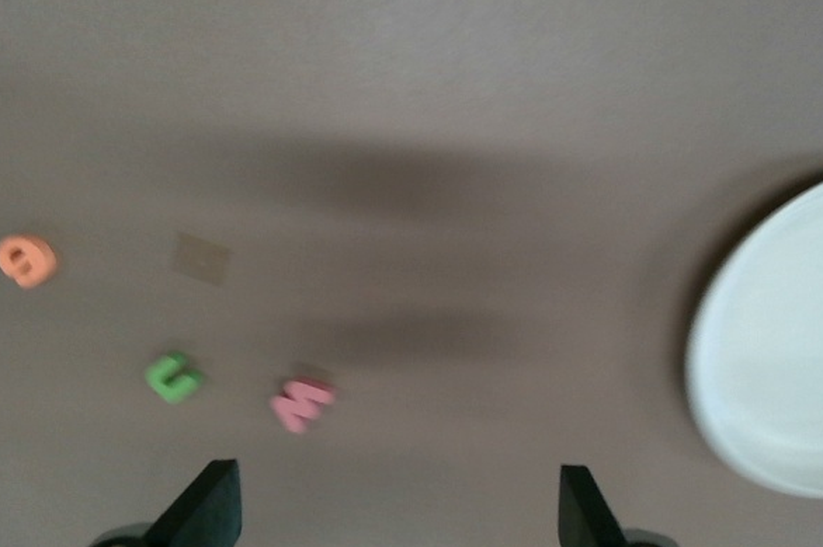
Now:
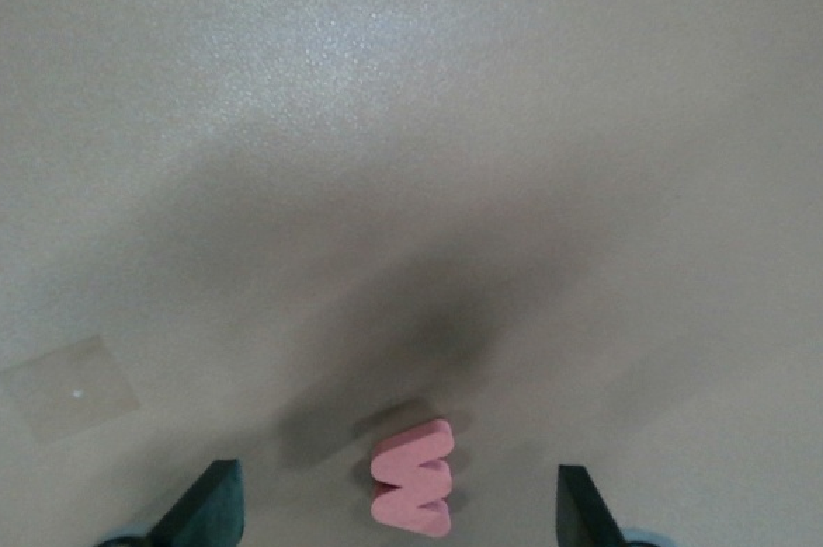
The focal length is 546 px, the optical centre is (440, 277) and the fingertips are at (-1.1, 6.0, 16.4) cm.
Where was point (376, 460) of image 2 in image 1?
[290, 382]
